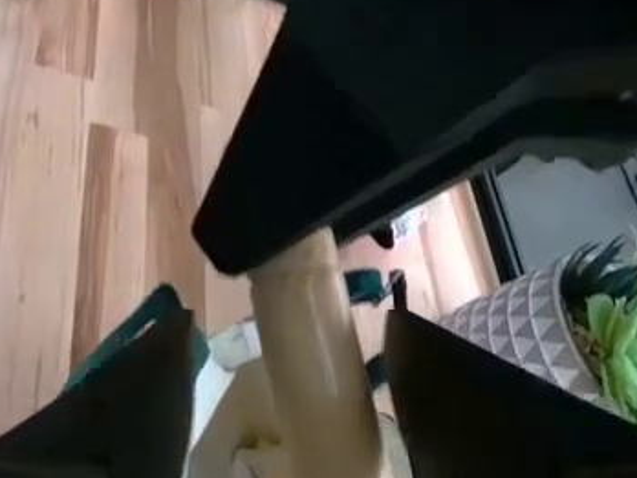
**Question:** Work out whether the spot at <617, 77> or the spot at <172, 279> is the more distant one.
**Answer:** the spot at <172, 279>

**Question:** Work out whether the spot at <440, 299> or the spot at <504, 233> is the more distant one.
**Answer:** the spot at <504, 233>

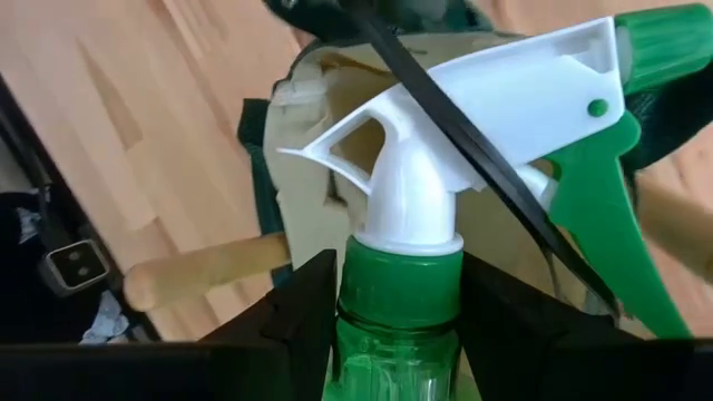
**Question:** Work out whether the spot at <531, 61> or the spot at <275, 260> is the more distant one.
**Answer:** the spot at <275, 260>

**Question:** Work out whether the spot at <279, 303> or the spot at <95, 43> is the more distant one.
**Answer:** the spot at <95, 43>

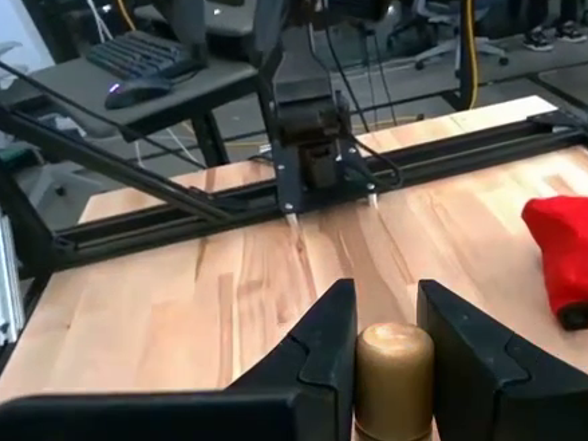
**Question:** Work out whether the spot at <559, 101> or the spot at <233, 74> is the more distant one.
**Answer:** the spot at <559, 101>

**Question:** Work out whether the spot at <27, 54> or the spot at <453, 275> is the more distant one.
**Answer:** the spot at <27, 54>

